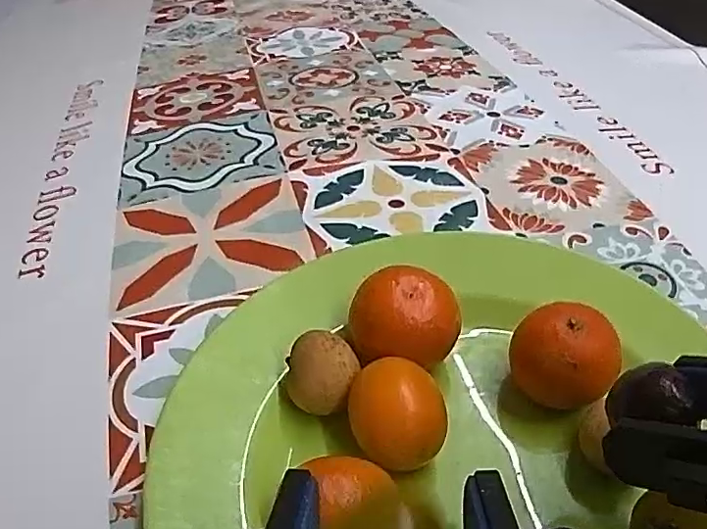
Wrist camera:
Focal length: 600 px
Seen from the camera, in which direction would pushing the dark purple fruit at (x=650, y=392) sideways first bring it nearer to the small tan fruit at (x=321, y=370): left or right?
left

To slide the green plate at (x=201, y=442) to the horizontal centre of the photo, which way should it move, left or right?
right

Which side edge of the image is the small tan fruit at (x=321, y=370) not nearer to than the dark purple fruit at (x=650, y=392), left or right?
right

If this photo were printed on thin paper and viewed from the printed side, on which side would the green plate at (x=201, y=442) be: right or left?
left

